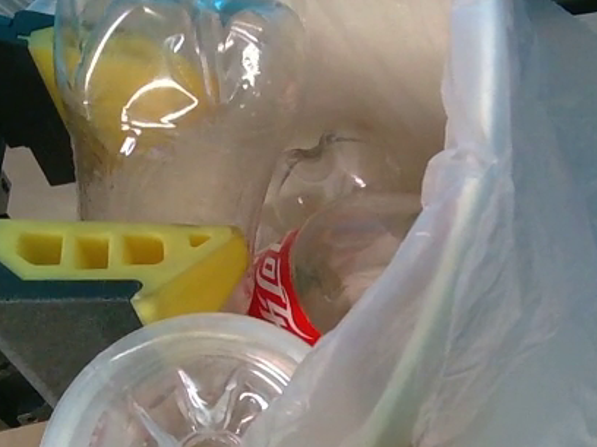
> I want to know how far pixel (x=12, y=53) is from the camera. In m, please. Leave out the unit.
0.19
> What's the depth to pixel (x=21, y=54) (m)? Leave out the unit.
0.19
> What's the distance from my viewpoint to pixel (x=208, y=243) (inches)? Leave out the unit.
6
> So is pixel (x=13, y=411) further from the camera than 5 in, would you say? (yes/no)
Yes
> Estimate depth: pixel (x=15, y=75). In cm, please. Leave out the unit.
20
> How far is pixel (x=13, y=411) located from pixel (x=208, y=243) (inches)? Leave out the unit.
3
